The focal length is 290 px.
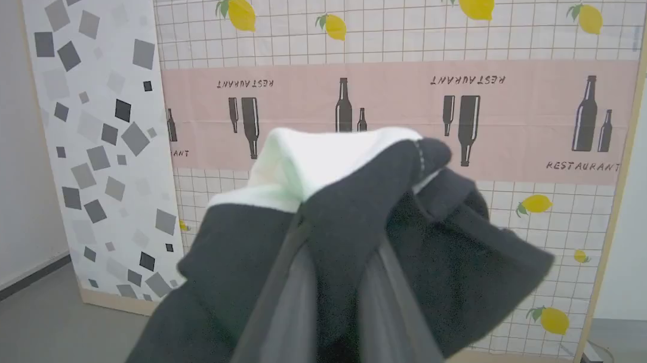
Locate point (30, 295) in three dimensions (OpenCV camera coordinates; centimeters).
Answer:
(-133.3, 52.3, 130.3)

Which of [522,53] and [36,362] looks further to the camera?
[36,362]

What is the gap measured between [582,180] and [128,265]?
147.6 cm

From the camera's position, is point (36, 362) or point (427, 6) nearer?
point (427, 6)

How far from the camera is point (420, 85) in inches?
28.90

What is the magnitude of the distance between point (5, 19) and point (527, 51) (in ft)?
5.913

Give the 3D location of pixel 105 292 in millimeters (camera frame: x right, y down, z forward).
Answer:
(-880, 452, 1190)

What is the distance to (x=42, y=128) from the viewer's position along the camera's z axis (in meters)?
1.000

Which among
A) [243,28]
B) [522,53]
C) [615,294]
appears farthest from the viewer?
[615,294]

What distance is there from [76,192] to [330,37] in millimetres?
1063

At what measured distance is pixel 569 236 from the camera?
0.763 m

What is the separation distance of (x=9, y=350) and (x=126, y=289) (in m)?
0.439

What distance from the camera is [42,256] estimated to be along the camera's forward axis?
1417 mm

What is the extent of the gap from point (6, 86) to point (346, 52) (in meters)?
1.451

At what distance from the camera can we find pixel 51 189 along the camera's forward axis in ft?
4.542

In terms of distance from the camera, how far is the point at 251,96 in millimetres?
823

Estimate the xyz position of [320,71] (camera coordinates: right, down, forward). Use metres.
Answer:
(-0.008, -0.296, 0.769)

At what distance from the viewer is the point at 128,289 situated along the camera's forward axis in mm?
1154

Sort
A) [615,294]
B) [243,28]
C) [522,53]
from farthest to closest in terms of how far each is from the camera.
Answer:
[615,294], [243,28], [522,53]

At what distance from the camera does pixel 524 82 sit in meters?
0.687

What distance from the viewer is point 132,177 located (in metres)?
0.984

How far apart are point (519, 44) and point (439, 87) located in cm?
20.5
